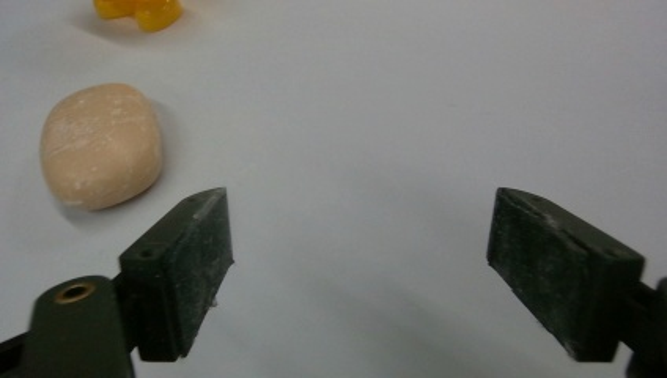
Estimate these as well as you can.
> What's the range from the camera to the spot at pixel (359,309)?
13.2cm
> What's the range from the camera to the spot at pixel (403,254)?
14.6cm
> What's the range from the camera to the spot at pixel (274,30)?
28.2cm
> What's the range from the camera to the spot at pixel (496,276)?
13.7cm
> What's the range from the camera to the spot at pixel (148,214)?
16.7cm
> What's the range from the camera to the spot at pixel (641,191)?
16.0cm
